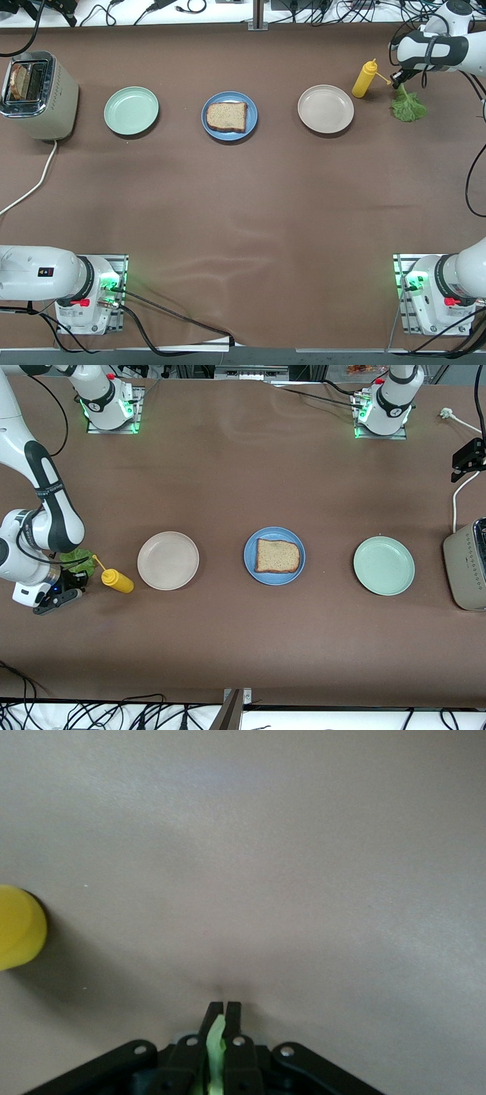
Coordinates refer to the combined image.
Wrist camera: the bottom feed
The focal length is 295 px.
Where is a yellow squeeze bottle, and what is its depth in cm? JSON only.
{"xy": [19, 925], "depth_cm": 14.9}
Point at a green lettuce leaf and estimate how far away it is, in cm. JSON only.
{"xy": [217, 1035], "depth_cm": 13.0}
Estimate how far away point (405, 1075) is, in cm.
16.9
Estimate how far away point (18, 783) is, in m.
0.164
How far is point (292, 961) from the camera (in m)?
0.166
